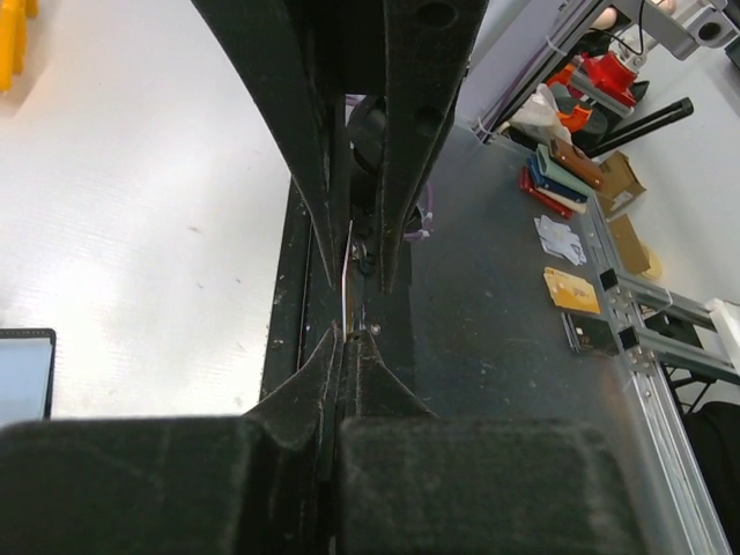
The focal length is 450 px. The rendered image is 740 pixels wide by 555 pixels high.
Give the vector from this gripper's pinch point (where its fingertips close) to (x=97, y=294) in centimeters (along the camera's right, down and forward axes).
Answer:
(-21.6, -1.0, 21.4)

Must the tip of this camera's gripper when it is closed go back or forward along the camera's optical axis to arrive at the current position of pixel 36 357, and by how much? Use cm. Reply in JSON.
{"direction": "forward", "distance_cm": 16.7}

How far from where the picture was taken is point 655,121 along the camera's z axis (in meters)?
1.54

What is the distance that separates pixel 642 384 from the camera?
66.1 cm

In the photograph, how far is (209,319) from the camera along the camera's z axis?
0.40 m

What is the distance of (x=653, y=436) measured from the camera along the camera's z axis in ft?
2.03

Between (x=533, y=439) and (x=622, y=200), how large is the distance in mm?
2796

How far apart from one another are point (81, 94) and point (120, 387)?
0.31m

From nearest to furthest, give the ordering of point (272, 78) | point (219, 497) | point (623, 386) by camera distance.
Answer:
1. point (219, 497)
2. point (272, 78)
3. point (623, 386)

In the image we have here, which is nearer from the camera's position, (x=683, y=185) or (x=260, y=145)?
(x=260, y=145)

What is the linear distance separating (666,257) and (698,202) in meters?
0.28

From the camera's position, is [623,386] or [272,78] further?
[623,386]

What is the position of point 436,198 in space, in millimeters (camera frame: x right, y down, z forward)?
(91, -122, 651)

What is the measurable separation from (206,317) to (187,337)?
0.03m

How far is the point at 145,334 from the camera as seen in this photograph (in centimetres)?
36.6

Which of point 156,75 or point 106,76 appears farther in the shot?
point 156,75

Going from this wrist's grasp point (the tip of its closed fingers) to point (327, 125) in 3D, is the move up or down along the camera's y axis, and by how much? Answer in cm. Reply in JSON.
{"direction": "up", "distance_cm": 6.6}

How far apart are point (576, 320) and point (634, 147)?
2.34m

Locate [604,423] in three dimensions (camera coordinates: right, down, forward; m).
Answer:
(0.300, 0.182, 0.582)

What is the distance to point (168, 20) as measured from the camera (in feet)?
1.88

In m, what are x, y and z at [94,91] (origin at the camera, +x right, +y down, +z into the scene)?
(-0.288, -0.197, 0.462)

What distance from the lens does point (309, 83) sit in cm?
11.6

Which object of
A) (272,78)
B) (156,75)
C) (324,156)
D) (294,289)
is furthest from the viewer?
(156,75)

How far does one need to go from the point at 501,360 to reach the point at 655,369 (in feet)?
1.01

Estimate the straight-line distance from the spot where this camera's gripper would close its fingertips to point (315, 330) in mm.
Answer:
304

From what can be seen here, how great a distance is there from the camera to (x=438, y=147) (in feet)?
0.44

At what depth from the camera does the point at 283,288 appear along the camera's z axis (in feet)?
1.49
